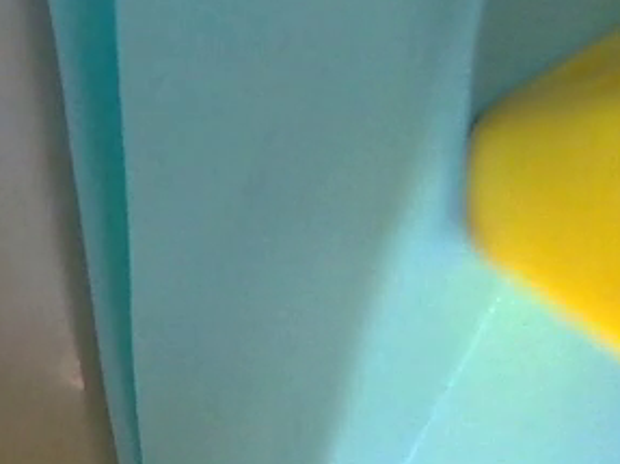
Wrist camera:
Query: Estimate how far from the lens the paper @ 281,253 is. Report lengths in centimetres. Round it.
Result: 8 centimetres.
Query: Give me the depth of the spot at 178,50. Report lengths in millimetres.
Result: 71 millimetres.
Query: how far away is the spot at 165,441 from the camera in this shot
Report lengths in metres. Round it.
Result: 0.08 metres.
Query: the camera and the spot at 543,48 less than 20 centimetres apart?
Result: Yes.
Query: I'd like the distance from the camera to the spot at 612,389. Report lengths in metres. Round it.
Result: 0.13 metres.
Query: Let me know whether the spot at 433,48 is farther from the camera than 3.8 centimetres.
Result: Yes.
